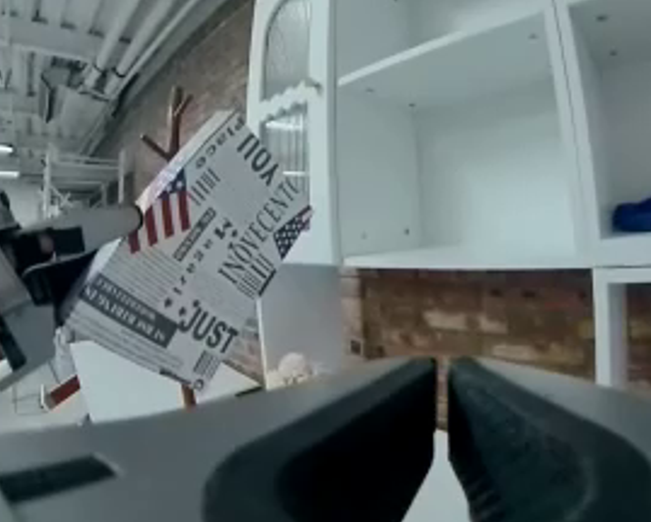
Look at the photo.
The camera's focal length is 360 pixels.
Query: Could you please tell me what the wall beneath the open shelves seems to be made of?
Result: Brick
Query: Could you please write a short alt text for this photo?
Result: A robot's wrist view shows an item with a newspaper-style print being held up beside a white cabinet.
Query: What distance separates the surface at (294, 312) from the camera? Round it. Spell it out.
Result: Ninety-two centimetres.
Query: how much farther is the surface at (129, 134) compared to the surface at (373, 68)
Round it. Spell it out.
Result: Two hundred seventy centimetres.
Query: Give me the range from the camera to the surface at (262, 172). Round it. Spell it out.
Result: Forty centimetres.
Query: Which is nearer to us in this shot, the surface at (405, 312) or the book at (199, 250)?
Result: The book at (199, 250).
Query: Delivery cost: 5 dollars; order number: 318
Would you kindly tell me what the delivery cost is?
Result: The delivery cost is 5 dollars.
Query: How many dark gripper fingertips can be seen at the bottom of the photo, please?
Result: Two fingertips
